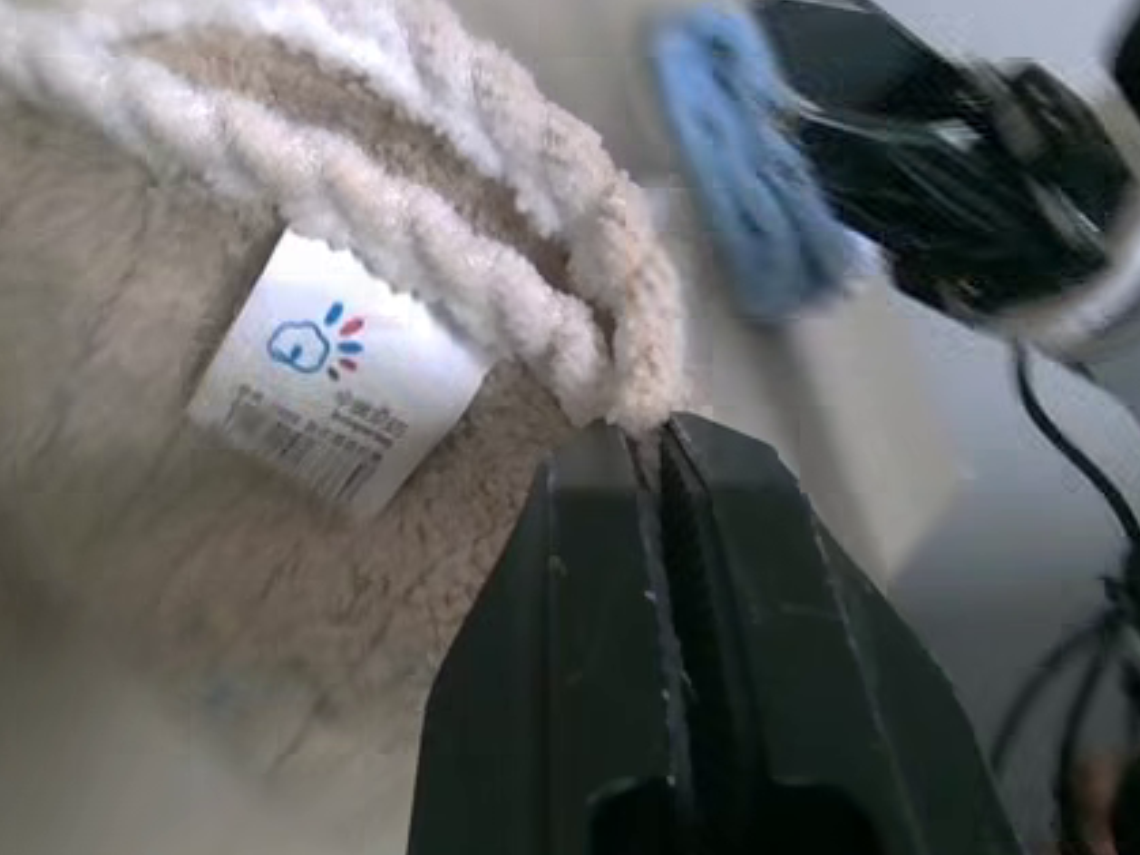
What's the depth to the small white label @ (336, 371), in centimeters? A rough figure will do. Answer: 12 cm.
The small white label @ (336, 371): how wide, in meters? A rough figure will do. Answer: 0.03 m.
